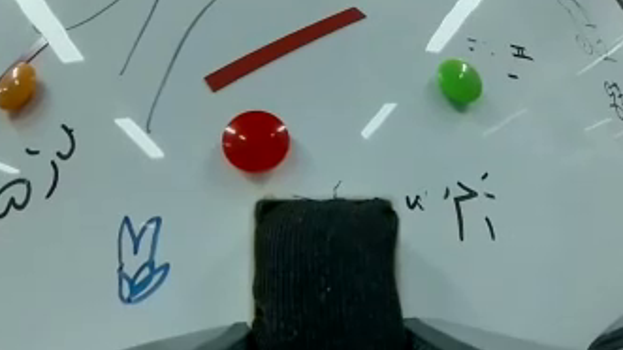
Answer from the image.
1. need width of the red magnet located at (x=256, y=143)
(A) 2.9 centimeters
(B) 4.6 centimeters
A
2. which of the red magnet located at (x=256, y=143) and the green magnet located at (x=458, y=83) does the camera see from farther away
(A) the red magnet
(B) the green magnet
B
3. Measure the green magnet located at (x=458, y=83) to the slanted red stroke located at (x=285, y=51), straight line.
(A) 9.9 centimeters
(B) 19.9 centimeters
A
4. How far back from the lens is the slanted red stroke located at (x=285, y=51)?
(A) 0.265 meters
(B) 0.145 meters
B
